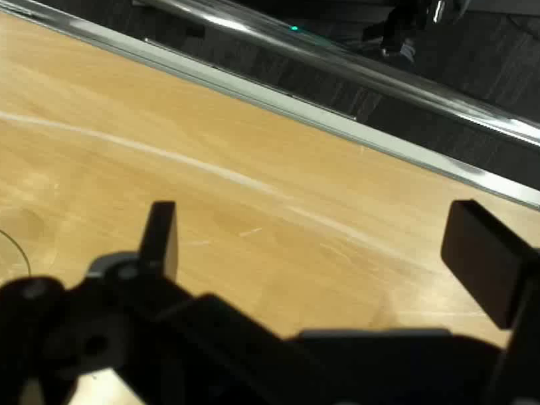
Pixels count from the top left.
camera depth of point (496, 336) (cm) ... 42
camera-to-point (264, 206) distance (cm) ... 38
depth reading for point (95, 184) (cm) ... 37
shallower of point (297, 178) and point (394, 36) ... point (297, 178)
depth to point (104, 141) (cm) ... 36
distance from point (394, 36) to point (95, 184) (cm) ... 38
measured distance point (297, 178) to point (264, 206) (cm) ... 3
